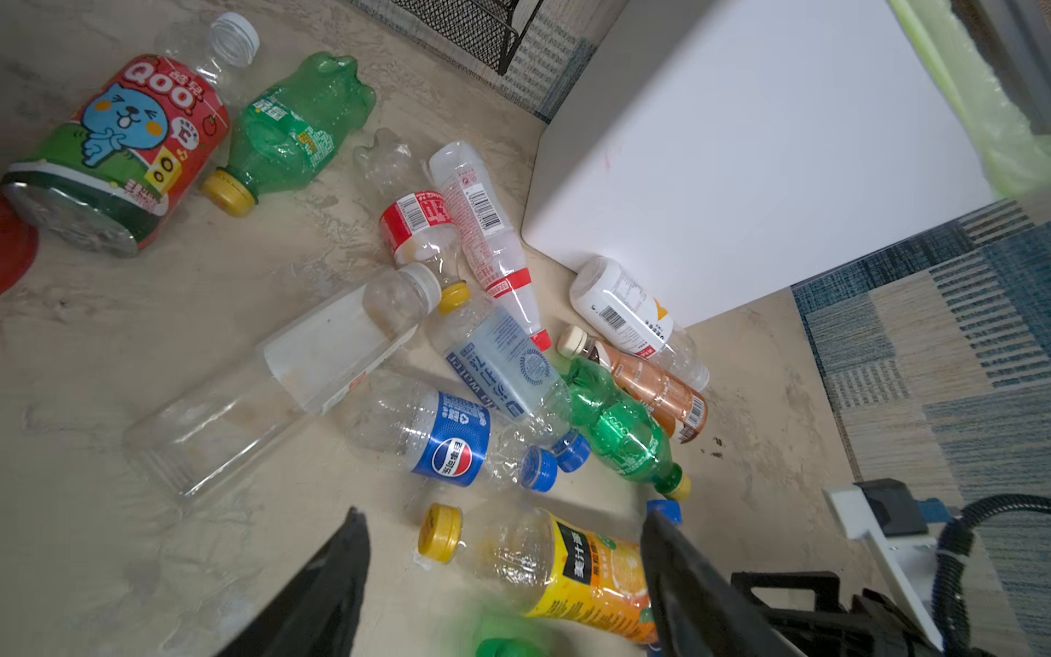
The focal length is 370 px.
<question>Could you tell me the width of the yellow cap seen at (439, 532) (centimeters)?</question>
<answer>3 centimeters</answer>
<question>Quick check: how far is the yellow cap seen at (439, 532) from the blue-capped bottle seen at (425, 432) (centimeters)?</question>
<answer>6 centimeters</answer>
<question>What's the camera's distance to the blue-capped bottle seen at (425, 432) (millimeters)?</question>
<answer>236 millimeters</answer>
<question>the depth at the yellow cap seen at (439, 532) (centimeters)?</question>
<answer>23 centimeters</answer>
